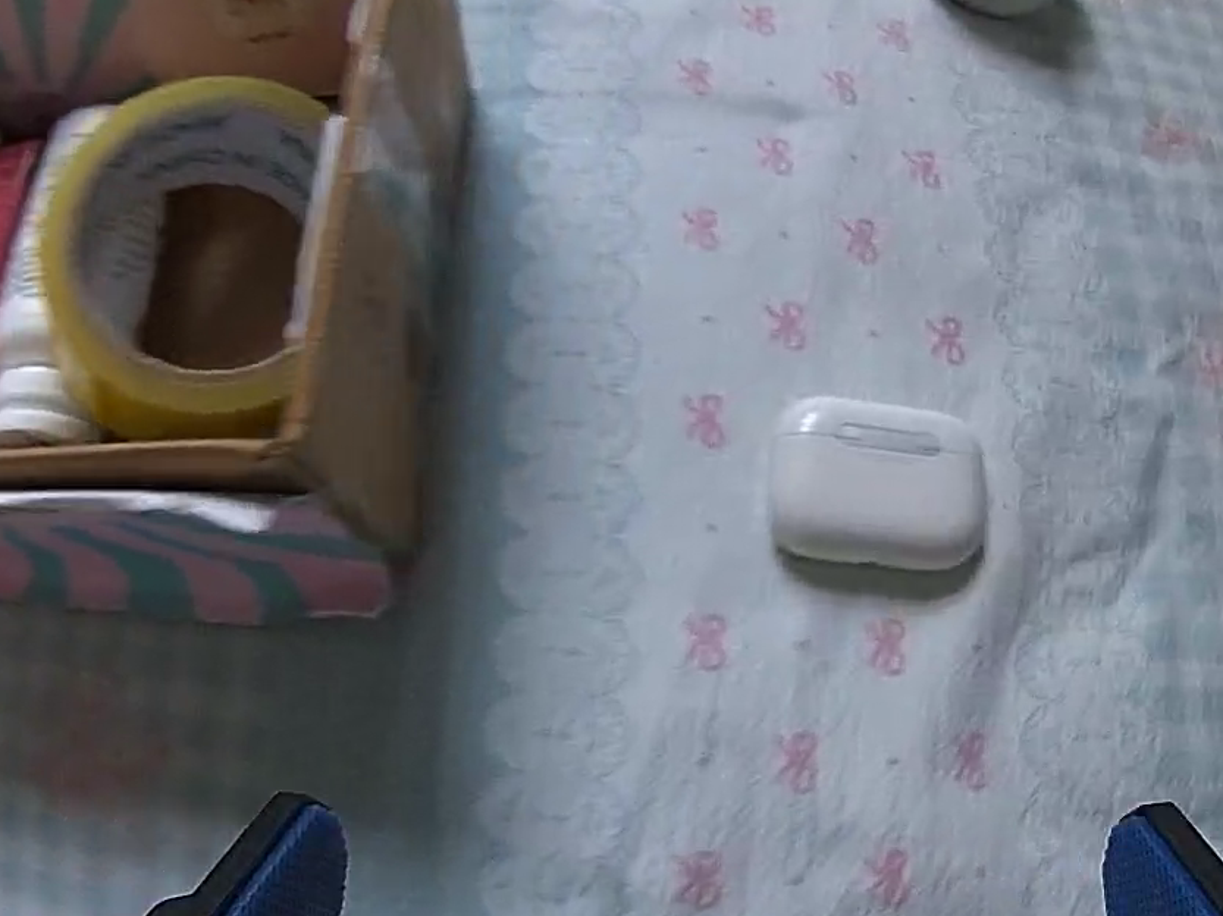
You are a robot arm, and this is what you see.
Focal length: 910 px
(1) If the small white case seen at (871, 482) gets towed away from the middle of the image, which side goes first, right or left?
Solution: right
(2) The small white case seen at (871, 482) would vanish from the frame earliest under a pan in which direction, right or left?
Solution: left
